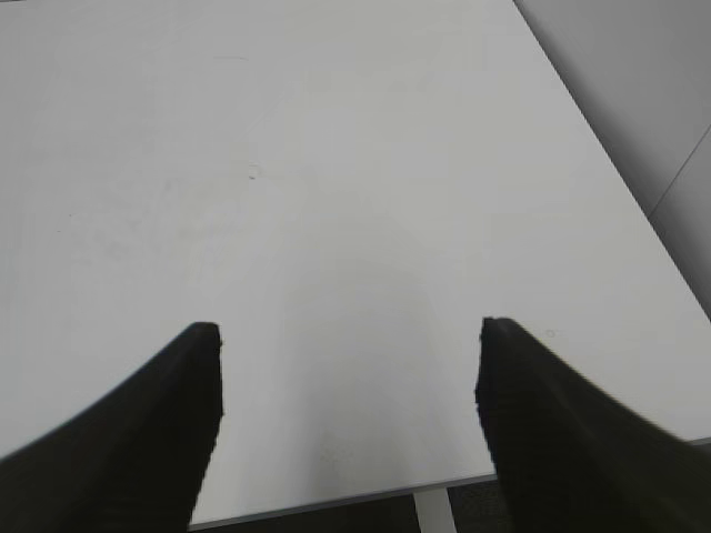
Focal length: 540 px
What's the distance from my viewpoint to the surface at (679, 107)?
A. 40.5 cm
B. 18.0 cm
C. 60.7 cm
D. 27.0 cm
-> A. 40.5 cm
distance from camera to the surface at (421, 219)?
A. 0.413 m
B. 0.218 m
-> A. 0.413 m
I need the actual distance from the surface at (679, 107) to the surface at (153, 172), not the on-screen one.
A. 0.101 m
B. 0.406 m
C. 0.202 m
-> B. 0.406 m
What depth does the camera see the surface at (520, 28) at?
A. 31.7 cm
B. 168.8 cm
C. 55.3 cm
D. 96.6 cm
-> C. 55.3 cm
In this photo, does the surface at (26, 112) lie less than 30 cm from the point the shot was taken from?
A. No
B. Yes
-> A. No
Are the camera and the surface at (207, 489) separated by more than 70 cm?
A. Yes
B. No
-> B. No
